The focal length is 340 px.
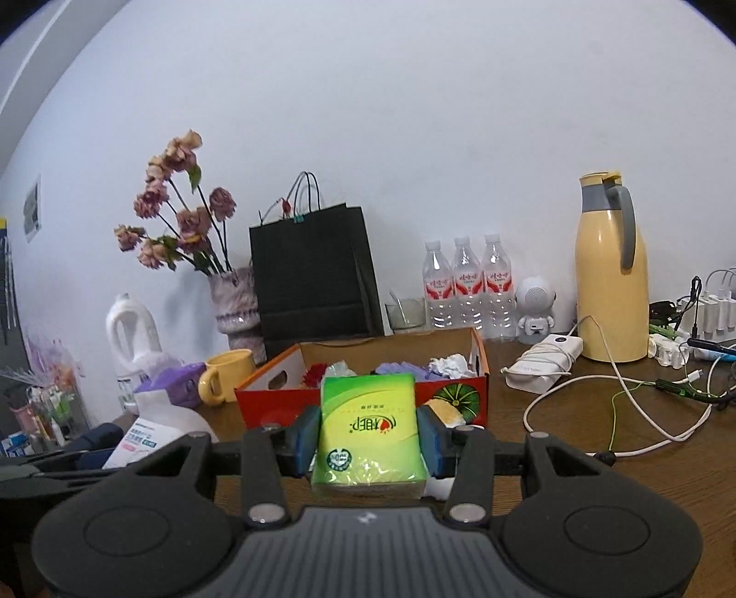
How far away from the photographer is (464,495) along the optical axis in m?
0.063

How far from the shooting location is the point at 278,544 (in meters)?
0.047

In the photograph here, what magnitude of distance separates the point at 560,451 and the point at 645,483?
0.265 m

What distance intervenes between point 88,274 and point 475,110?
1547 millimetres

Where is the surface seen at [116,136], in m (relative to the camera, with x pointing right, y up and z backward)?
(-0.973, 0.752, -0.887)

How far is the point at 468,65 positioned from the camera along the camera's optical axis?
57.7 cm

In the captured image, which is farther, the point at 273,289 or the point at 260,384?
the point at 273,289

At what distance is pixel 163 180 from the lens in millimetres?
622

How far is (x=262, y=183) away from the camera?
78.5cm

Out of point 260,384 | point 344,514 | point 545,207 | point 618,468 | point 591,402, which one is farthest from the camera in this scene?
point 545,207

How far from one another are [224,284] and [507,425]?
667 millimetres

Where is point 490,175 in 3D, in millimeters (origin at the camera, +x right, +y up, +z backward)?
(259, 332, -643)

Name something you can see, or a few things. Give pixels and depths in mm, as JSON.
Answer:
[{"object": "soft green tissue pack", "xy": [368, 433], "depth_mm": 129}]

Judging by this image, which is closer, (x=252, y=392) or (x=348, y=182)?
(x=252, y=392)

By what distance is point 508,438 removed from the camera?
350 mm

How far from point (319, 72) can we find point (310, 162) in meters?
0.252

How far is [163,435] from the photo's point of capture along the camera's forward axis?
187 mm

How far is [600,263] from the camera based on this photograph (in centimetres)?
44.5
